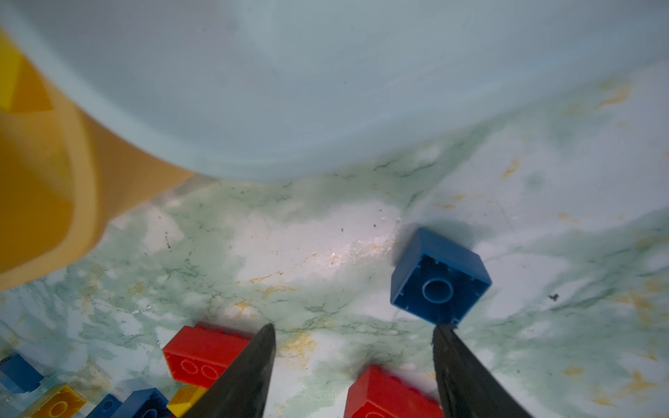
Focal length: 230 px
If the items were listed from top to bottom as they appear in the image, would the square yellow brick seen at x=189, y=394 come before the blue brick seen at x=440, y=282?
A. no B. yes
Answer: A
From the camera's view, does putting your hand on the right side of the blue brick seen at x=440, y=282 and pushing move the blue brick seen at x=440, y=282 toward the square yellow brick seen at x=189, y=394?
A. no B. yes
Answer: B
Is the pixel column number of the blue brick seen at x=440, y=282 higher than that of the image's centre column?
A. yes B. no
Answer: A
